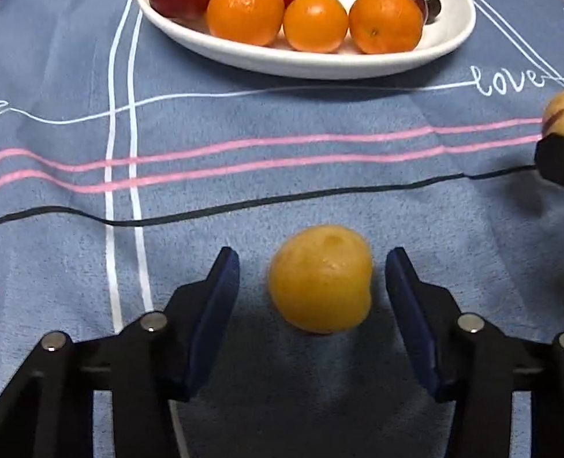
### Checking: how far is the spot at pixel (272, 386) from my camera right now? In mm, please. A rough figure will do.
The camera sees the spot at pixel (272, 386) at a depth of 120 millimeters.

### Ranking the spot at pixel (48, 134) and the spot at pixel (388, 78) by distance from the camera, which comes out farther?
Between the spot at pixel (48, 134) and the spot at pixel (388, 78), the object deeper in the scene is the spot at pixel (388, 78).

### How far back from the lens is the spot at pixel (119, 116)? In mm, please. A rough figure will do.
The camera's distance to the spot at pixel (119, 116) comes out to 171 millimeters.

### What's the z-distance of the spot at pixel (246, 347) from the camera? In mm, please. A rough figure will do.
The spot at pixel (246, 347) is at a depth of 126 millimeters.

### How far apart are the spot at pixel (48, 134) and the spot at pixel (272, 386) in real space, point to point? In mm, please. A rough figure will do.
Measured in 3D, the distance from the spot at pixel (48, 134) to the spot at pixel (272, 386) is 170 millimeters.

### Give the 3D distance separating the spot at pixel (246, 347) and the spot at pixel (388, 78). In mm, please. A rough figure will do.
The Euclidean distance from the spot at pixel (246, 347) to the spot at pixel (388, 78) measures 168 millimeters.

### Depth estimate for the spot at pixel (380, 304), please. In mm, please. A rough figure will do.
Relative to the camera, the spot at pixel (380, 304) sits at a depth of 134 millimeters.

